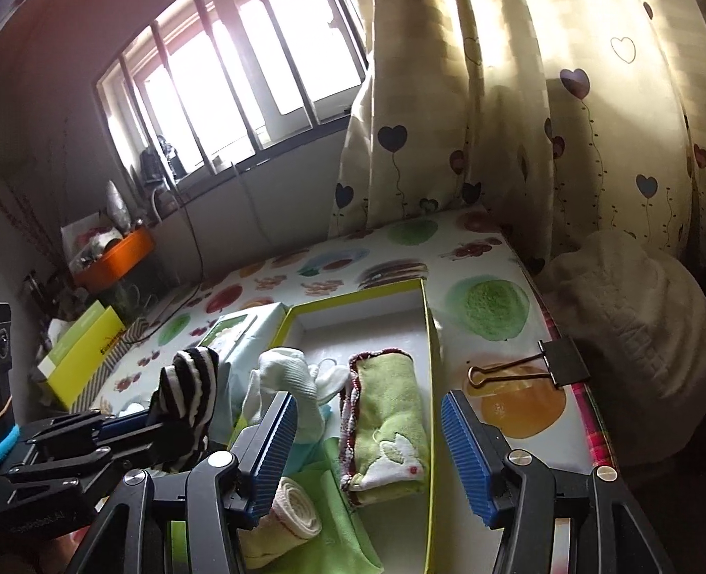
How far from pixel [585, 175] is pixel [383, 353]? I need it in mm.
Looks like 589mm.
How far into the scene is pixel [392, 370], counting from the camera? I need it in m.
It's roughly 0.210m from the lens.
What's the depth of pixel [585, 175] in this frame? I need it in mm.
Close to 475mm.
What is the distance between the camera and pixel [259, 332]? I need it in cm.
It's 29.1cm away.
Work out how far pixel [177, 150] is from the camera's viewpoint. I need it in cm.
It's about 68.4cm away.
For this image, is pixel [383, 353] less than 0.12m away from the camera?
nope
